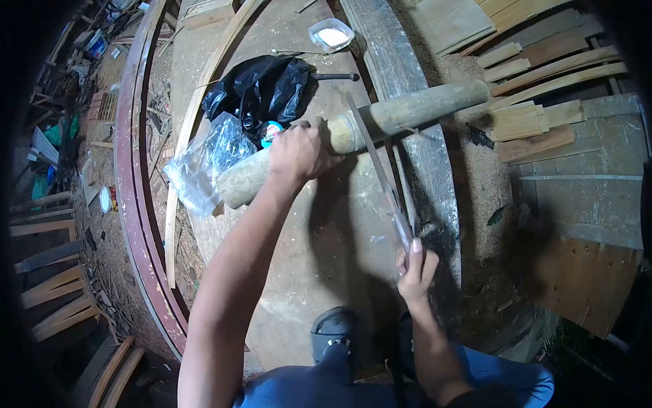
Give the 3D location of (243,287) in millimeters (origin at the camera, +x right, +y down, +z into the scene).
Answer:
(-98, 97, 223)

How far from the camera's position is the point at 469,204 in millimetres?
1036

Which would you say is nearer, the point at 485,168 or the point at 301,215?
the point at 301,215

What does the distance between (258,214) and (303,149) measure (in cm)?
12.8

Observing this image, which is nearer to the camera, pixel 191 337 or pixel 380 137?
pixel 191 337

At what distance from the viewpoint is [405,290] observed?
295 millimetres

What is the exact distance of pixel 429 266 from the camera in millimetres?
291

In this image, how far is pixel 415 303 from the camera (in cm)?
30.8

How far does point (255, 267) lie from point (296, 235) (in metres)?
0.212

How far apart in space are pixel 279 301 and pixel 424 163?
1.584 feet

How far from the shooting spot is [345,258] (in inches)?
18.53

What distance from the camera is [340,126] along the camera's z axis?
371 mm

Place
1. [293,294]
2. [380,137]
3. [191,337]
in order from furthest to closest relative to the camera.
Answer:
[293,294] > [380,137] > [191,337]

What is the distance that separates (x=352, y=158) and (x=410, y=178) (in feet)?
0.490

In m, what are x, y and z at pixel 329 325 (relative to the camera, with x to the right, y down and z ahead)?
(0.005, 0.291, 0.452)

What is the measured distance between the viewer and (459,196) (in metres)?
1.033

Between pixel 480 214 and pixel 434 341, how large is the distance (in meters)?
1.089

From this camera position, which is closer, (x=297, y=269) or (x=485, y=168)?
(x=297, y=269)

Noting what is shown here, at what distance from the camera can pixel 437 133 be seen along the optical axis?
1.513ft

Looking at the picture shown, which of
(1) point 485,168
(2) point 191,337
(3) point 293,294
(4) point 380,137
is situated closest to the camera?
(2) point 191,337

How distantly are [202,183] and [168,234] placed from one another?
0.169 metres

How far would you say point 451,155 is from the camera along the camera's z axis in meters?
1.018

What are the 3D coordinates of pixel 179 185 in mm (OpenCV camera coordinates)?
(-315, -41, 377)
